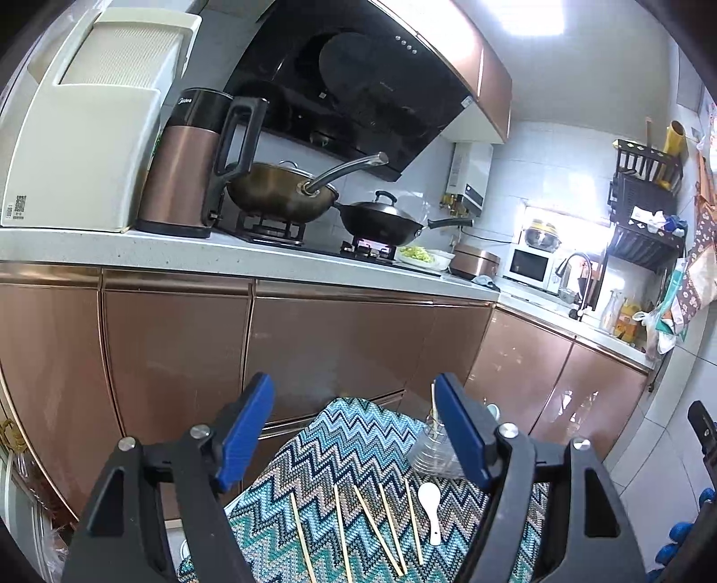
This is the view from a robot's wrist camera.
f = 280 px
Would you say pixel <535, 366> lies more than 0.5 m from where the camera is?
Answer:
Yes.
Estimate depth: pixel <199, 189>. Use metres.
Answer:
0.365 m.
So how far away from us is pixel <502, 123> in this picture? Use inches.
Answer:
43.4 in.
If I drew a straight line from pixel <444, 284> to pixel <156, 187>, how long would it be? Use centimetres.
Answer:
78.5 cm.
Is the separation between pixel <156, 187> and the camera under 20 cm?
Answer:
No.
